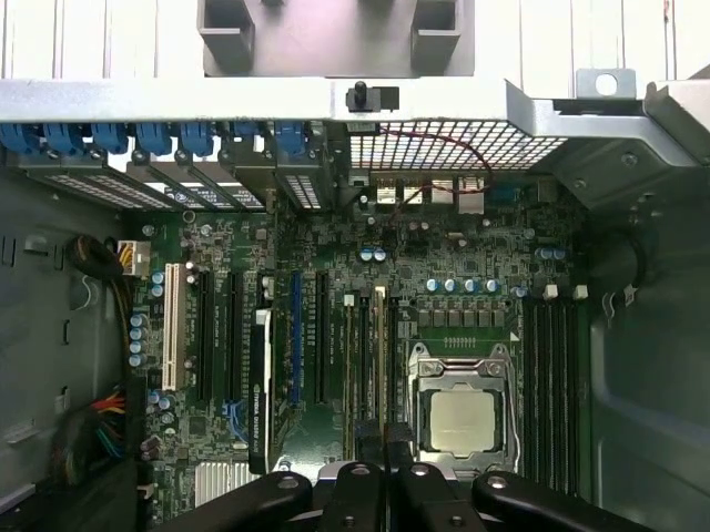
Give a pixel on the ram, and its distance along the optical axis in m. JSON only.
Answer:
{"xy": [379, 356], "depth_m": 0.303}

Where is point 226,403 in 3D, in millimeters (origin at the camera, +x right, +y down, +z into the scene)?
(-85, 89, 296)

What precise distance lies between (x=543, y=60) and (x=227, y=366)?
329 mm

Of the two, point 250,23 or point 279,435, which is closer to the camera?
point 279,435

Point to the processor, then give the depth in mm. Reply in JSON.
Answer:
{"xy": [462, 421], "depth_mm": 296}

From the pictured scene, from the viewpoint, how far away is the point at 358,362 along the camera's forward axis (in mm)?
304

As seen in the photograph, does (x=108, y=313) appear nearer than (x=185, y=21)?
Yes

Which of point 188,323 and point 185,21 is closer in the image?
point 188,323

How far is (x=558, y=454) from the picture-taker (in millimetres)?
299

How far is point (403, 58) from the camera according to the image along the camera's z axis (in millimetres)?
333

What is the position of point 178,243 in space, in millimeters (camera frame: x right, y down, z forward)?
(-124, -21, 312)

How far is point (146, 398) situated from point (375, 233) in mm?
195

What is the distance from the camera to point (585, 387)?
303 millimetres

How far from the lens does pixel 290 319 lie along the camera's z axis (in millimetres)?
278

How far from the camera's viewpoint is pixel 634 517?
0.26 meters

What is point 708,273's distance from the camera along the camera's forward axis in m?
0.20

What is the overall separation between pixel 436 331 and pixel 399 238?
7.0 centimetres

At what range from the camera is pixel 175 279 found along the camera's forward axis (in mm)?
296

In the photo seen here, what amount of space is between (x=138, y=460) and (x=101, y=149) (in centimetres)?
21.4
